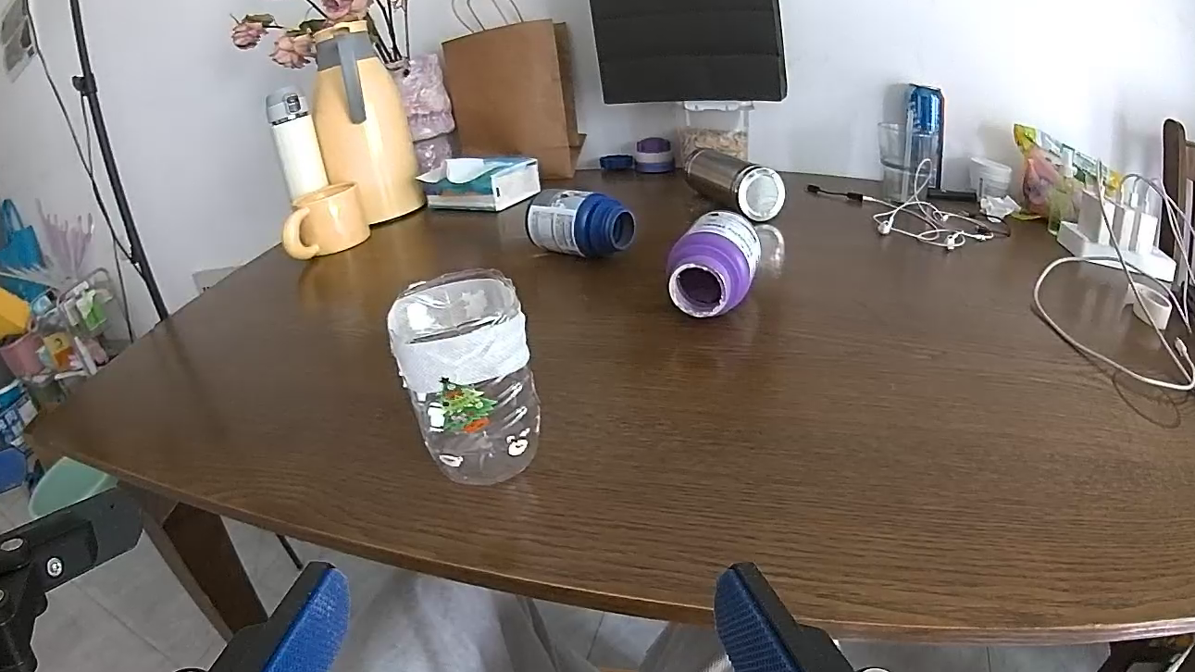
> From the camera's view, which of the two is not the leftmost: the blue bottle near (564, 221) or the yellow mug near (332, 217)?
The blue bottle.
> When the wrist drifts right in the image from above the yellow mug near (332, 217), is it going toward or away from the blue bottle near (564, 221)?
Toward.
